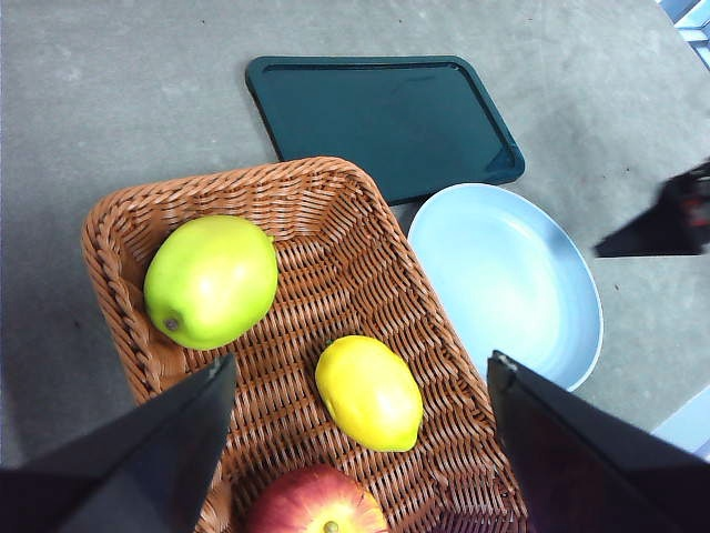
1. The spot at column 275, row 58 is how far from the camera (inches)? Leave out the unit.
18.5
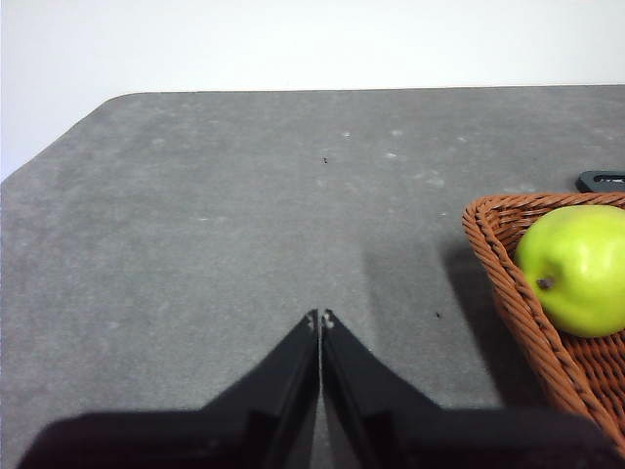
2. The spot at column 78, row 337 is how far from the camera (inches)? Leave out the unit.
11.4
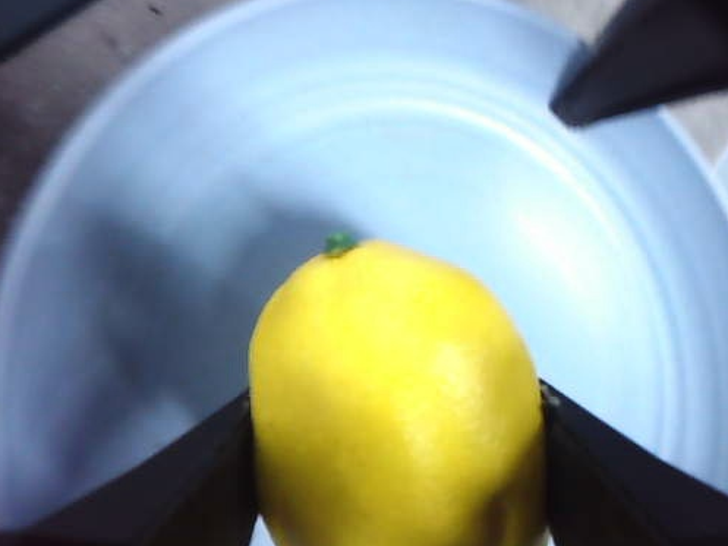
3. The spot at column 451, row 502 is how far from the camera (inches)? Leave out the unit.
3.8
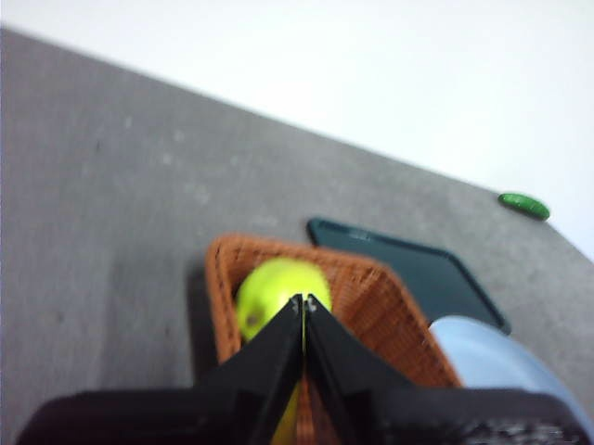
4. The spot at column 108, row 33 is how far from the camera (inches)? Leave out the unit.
26.3
